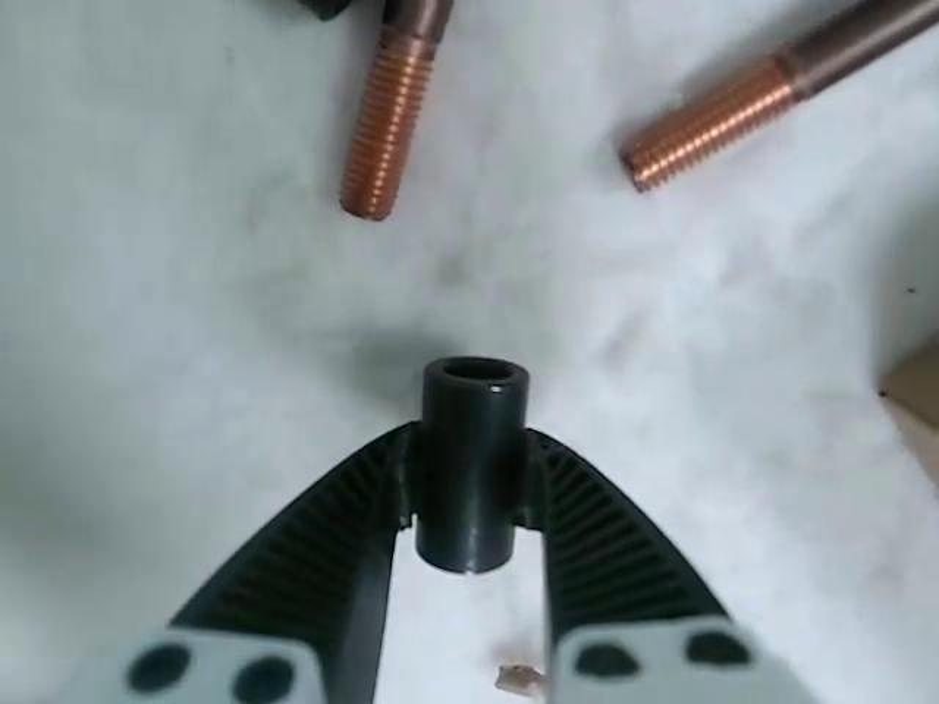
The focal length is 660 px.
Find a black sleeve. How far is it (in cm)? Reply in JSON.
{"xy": [473, 389], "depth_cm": 11.5}
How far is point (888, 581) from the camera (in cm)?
16.4
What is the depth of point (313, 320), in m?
0.134
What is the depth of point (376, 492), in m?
0.112
